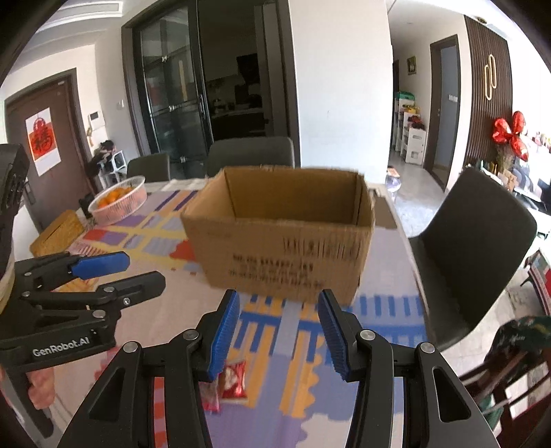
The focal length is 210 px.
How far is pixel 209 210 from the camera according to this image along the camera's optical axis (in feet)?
1.055

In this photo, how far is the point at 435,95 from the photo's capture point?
6.448 feet

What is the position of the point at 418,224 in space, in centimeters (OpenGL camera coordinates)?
(127.3, 12.0, -163.1)

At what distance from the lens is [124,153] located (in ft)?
5.492

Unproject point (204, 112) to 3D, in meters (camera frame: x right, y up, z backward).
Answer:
(-0.589, 0.985, -1.400)

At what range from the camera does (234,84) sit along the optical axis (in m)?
3.014

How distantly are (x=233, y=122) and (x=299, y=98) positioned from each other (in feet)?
8.243

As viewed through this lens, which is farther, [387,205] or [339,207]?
[387,205]

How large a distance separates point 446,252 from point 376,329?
0.531m

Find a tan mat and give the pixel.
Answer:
(56,234)

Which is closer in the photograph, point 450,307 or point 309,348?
point 309,348

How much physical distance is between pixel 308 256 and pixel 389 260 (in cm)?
21.3

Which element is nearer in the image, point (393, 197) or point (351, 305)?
point (351, 305)

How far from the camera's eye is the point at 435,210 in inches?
70.30

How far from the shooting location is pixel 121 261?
15.4 centimetres

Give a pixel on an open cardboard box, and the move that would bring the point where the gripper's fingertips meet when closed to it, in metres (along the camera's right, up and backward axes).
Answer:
(286, 241), offset (0.007, 0.032, -0.100)

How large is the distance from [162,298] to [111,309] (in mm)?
275

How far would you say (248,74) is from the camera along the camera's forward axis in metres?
2.838

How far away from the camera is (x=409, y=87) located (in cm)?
267.7
